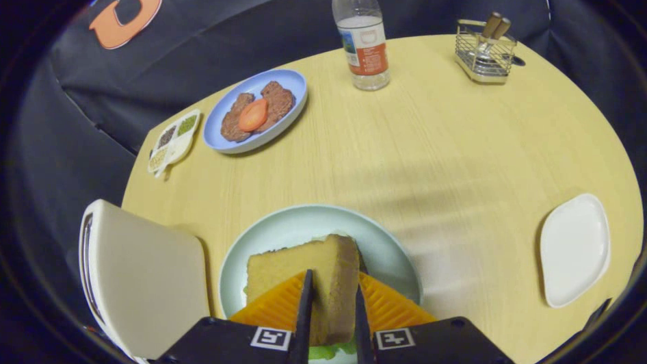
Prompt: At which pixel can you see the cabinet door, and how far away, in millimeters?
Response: Cabinet door not found.

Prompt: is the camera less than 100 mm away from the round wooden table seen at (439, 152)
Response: Nope.

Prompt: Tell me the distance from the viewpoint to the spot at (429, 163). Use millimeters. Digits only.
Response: 232

